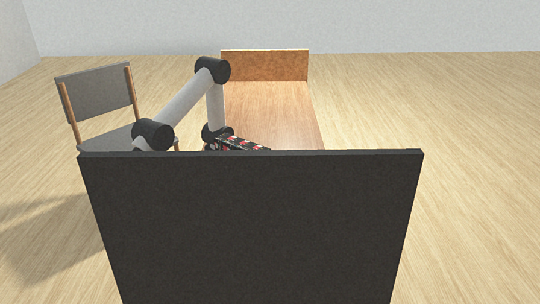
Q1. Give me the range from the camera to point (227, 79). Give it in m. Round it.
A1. Looking through the camera, point (227, 79) is about 1.5 m away.

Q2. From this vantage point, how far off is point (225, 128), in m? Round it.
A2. In camera coordinates, point (225, 128) has a depth of 1.6 m.

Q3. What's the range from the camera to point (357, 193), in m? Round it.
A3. From the viewpoint of this photo, point (357, 193) is 0.7 m away.

